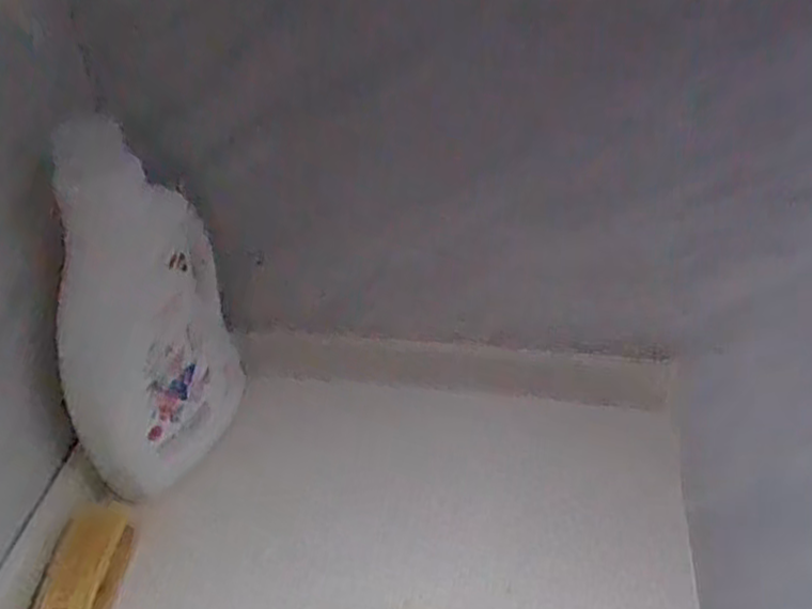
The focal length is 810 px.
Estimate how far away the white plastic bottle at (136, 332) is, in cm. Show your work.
Edge pixels: (77, 117), (170, 486)
Actual size ~ 29.4 cm
Apparent size = sqrt((170 - 77)**2 + (486 - 117)**2) = 381 px
Distance = focal length * actual size / apparent size = 810 * 29.4 / 381 = 62.5 cm
